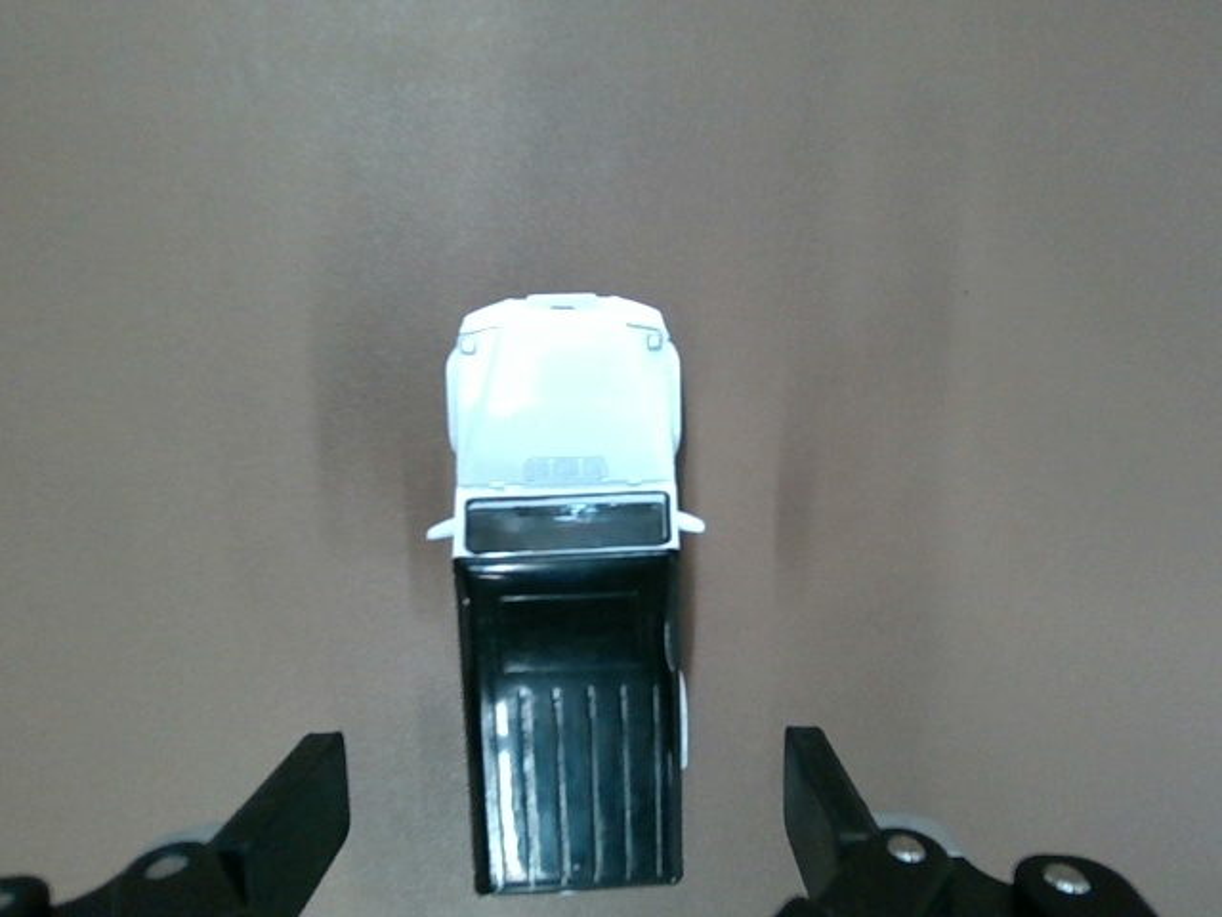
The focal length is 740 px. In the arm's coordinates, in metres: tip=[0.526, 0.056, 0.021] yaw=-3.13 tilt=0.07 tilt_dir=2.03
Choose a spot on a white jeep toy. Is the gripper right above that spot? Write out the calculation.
White jeep toy: pixel (573, 765)
Where the gripper would land: (570, 746)
Gap right in the image ≈ 0.001 m
Gap up in the image ≈ 0.007 m (as if seen from straight overhead; perspective puts the point's pixel below the landing spot)
Image right, in the arm's axes = (cos(yaw), sin(yaw)) = (cos(-3.13), sin(-3.13)) = (-1.000, -0.012)
Image up, in the arm's axes = (-sin(yaw), cos(yaw)) = (0.012, -1.000)
Move = gap right * image right + gap up * image up = 0.001 * (-1.000, -0.012) + 0.007 * (0.012, -1.000) = (-0.001, -0.007) m
Target = tip + move = (0.526, 0.056) + (-0.001, -0.007) = (0.525, 0.049) m
Distance to move = sqrt((-0.001)^2 + (-0.007)^2) = 0.007 m
Lined up (within 0.02 m)? 0.007 < 0.02, so yes
